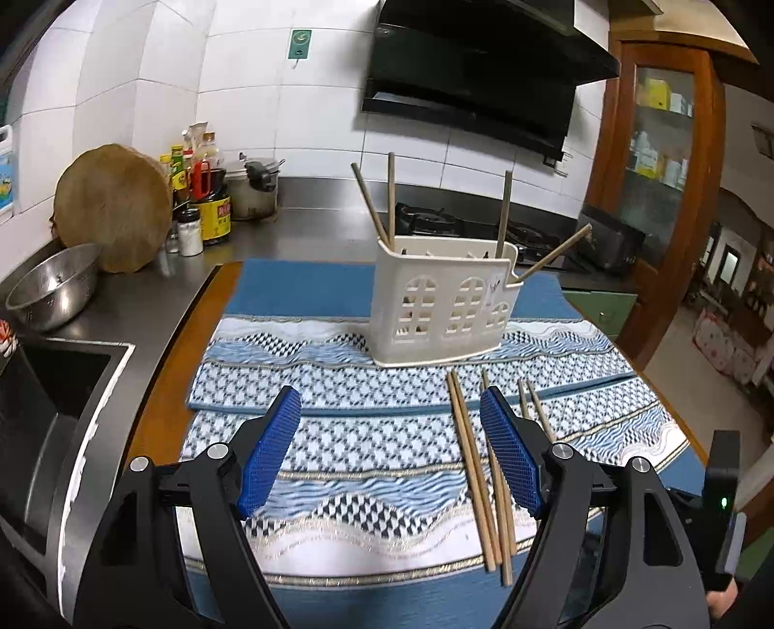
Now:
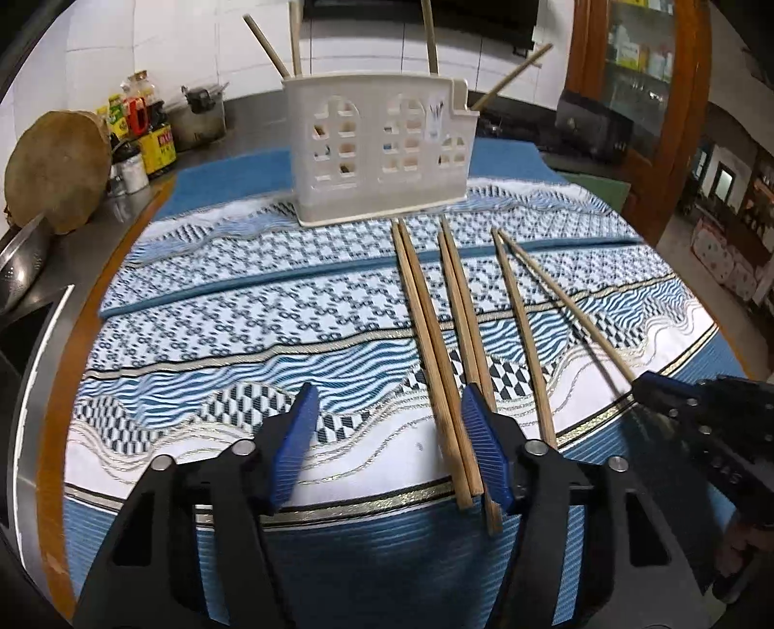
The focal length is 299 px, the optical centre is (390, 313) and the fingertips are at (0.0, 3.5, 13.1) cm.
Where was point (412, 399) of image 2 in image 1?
[462, 509]
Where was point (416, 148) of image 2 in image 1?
[473, 315]
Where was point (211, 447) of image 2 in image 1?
[328, 537]
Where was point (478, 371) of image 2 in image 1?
[503, 493]
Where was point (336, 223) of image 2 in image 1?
[404, 367]
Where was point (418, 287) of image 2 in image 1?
[467, 431]
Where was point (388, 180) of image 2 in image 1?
[448, 338]
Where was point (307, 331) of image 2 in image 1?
[393, 460]
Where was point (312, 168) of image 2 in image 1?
[395, 325]
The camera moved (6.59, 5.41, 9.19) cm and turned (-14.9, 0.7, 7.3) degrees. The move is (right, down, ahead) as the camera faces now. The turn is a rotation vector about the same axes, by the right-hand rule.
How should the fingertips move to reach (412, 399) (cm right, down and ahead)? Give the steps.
In image 1: (462, 509)
Lens distortion: too large to triangulate
Depth by eye ≈ 15.8 cm
Right of the camera ≈ 1.2 cm
Down from the camera ≈ 4.7 cm
Offset = (right, down, depth) − fingertips = (1.2, 4.7, 15.8) − (0.0, 3.5, 13.1) = (1.2, 1.2, 2.7) cm
Would closing now pinch that exact spot? no
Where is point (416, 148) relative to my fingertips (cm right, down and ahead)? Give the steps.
In image 1: (473, 315)
Lens distortion: too large to triangulate
Depth by eye ≈ 24.9 cm
Right of the camera ≈ 2.5 cm
Down from the camera ≈ -15.4 cm
Offset = (right, down, depth) − fingertips = (2.5, -15.4, 24.9) − (0.0, 3.5, 13.1) = (2.5, -18.9, 11.8) cm
Would closing now pinch that exact spot? no
